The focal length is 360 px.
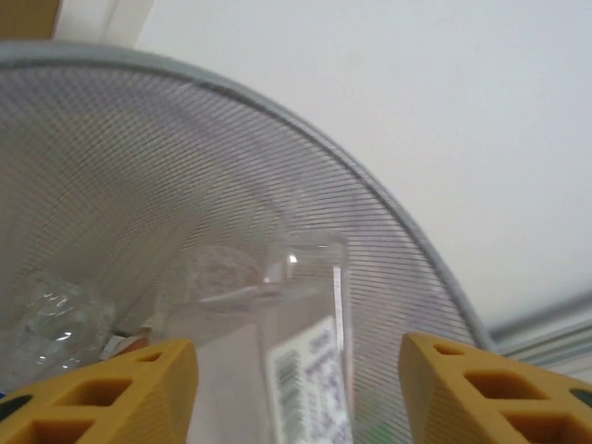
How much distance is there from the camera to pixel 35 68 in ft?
0.360

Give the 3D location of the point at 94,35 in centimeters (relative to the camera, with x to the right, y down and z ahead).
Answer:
(-18.7, -17.5, 33.8)

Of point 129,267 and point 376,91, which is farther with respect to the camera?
point 376,91

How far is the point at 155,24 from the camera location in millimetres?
334

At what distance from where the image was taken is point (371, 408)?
0.730 ft

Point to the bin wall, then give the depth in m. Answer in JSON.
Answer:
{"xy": [139, 157], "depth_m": 0.174}

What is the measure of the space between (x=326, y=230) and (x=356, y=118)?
23.6cm

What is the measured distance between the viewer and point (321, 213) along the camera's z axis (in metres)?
0.218

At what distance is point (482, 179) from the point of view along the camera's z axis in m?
0.492

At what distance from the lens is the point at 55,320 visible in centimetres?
18.3

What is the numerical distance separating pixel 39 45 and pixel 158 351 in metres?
0.099

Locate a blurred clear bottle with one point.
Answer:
(305,305)

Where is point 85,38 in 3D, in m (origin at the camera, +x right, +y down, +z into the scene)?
(-0.197, -0.173, 0.340)

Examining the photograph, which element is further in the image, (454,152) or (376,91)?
(454,152)

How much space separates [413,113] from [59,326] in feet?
1.272

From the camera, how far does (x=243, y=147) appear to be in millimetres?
195

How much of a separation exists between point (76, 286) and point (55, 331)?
0.087ft

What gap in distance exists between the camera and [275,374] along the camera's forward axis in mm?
118

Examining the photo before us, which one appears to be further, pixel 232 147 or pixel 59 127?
pixel 232 147
